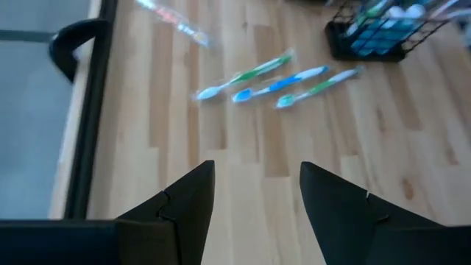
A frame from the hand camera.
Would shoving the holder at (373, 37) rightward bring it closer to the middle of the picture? No
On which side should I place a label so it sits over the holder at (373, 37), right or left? Right
